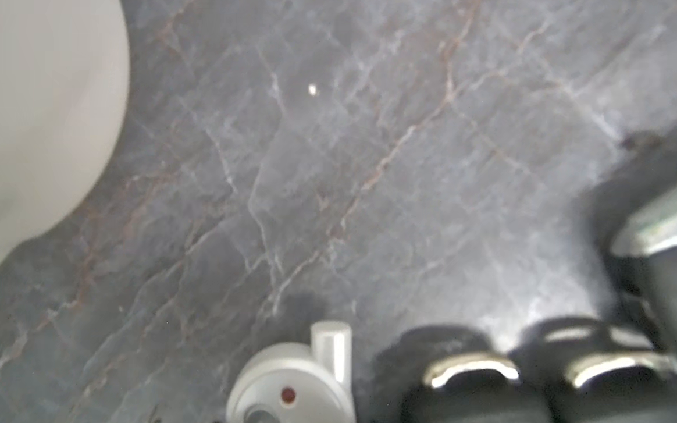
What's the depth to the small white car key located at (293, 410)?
Depth: 80 mm.
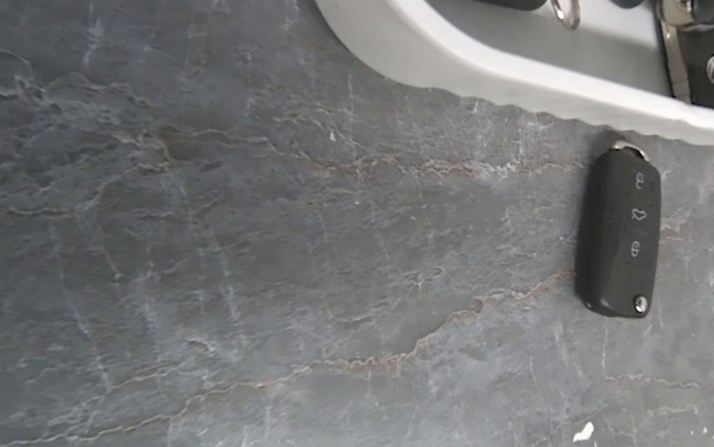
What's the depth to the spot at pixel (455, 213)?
Depth: 203 mm.
